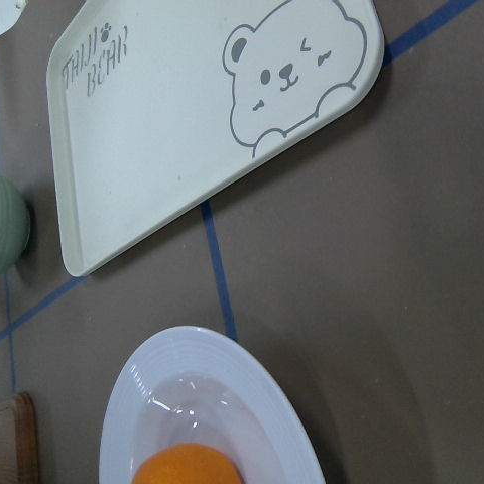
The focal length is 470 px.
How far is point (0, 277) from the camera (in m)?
0.604
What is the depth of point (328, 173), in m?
0.277
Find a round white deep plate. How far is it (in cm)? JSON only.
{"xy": [190, 387], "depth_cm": 30.9}
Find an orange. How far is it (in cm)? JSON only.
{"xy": [184, 463], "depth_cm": 28.1}
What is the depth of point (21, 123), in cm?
58.7
